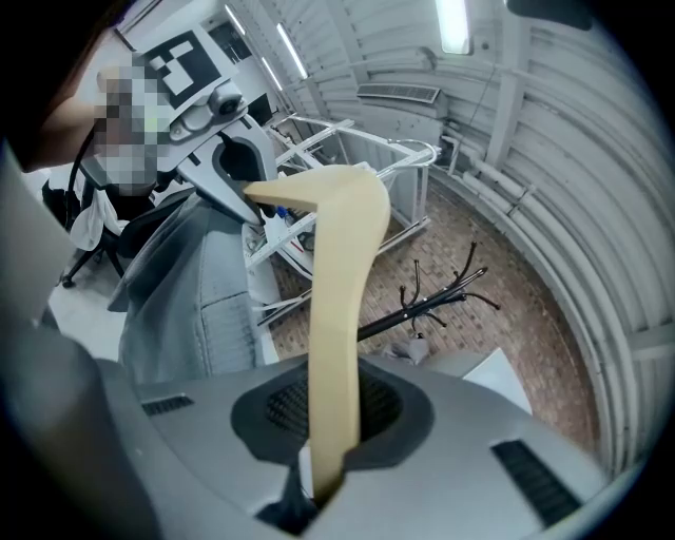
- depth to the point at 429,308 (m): 0.56
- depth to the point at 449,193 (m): 1.27
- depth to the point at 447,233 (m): 1.14
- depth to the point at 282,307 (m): 1.26
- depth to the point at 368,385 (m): 0.07
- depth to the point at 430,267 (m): 1.10
